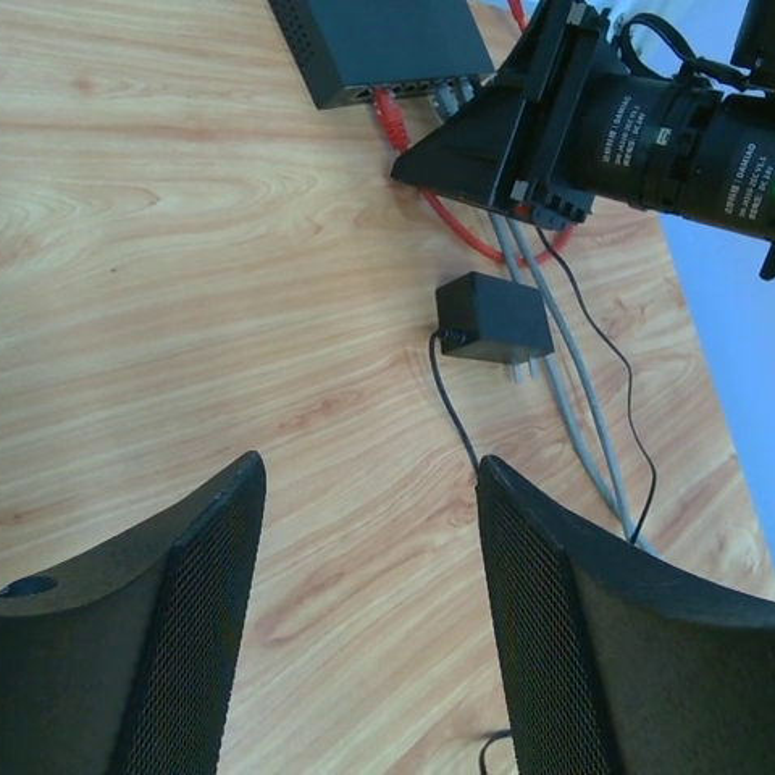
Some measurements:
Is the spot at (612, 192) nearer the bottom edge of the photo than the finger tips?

no

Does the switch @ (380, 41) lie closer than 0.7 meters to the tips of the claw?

yes

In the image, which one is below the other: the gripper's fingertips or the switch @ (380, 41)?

the gripper's fingertips

